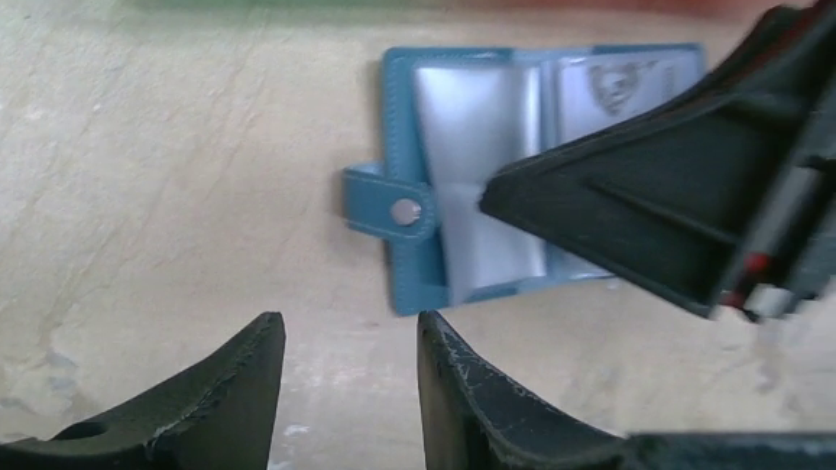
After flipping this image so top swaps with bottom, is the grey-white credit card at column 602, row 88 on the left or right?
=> right
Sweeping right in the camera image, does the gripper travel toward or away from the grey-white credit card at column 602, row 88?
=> toward
